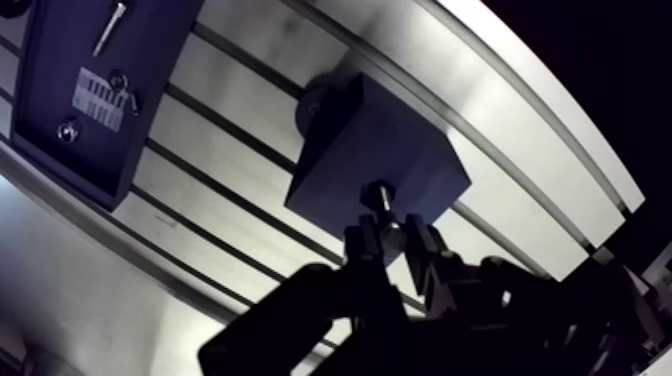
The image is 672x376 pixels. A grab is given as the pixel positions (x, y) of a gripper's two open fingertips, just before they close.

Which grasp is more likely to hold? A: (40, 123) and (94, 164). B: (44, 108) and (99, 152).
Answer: B

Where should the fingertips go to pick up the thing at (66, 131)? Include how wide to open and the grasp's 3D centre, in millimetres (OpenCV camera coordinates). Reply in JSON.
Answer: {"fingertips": [[56, 131], [86, 129]], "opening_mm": 37, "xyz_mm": [-207, -51, 266]}

